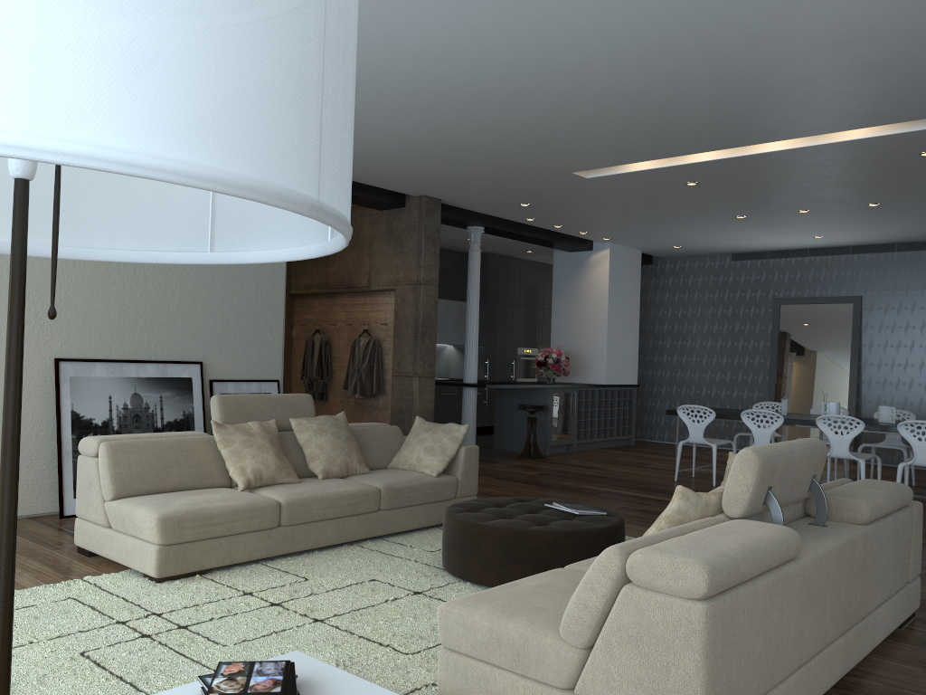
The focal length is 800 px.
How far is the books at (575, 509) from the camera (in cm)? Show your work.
Opposite edges: (544, 505), (606, 512)
Physical size ≈ 36.8 cm
Size in the image = √((606 - 544)² + (512 - 505)²) = 62 px
Depth = focal length · physical size / size in the image = 800 · 36.8 / 62 = 474.8 cm
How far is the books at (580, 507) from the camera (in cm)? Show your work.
Opposite edges: (546, 505), (606, 512)
Physical size ≈ 35.8 cm
Size in the image = √((606 - 546)² + (512 - 505)²) = 60 px
Depth = focal length · physical size / size in the image = 800 · 35.8 / 60 = 477.3 cm
